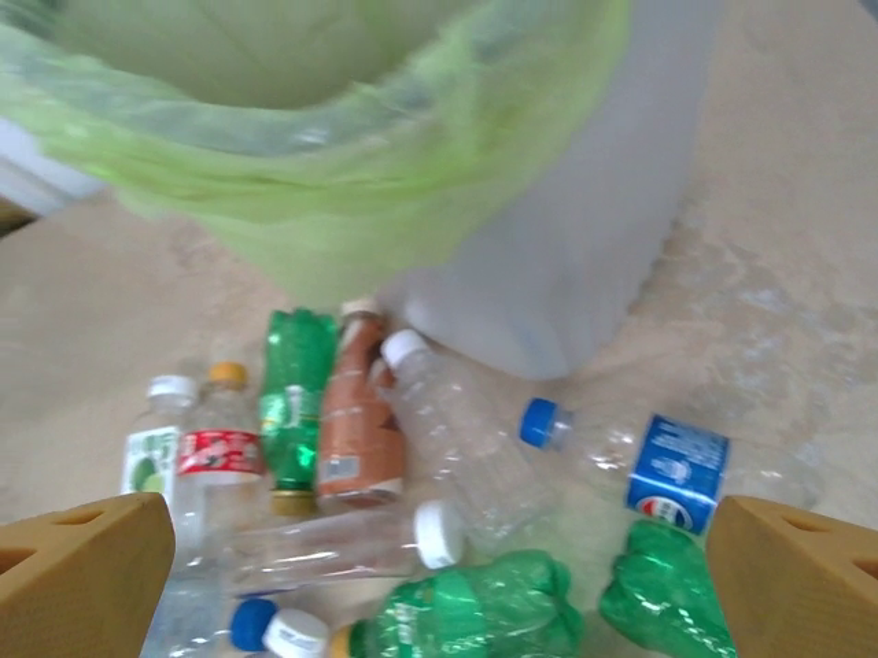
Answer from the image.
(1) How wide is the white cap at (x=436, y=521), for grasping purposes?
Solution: The real-world width of the white cap at (x=436, y=521) is close to 2.9 cm.
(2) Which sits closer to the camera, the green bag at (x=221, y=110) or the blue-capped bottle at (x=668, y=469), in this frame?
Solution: When the green bag at (x=221, y=110) and the blue-capped bottle at (x=668, y=469) are compared by distance to the camera, the closer is the green bag.
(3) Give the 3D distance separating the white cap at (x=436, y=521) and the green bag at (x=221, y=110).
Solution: The estimated distance from the green bag at (x=221, y=110) to the white cap at (x=436, y=521) is 26.7 cm.
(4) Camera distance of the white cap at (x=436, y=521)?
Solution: The white cap at (x=436, y=521) is at a depth of 32.6 cm.
